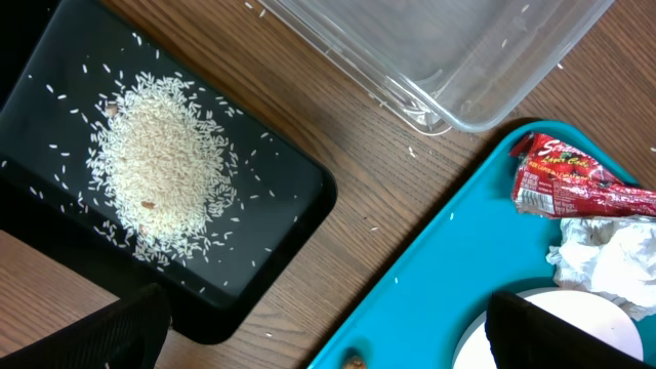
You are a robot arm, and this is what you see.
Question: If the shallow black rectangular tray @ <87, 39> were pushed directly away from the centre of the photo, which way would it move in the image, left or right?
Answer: left

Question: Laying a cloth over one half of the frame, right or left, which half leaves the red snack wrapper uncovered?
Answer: left

